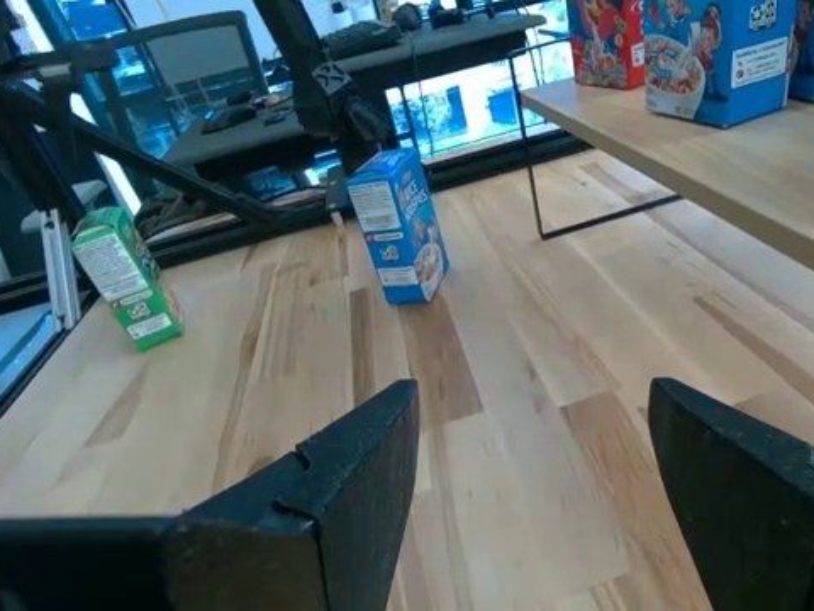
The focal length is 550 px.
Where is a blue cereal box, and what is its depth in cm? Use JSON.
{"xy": [385, 185], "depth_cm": 44.6}
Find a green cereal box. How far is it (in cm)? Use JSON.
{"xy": [111, 252], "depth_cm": 48.6}
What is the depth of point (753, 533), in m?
0.071
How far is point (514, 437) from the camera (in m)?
0.342
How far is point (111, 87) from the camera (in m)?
1.603
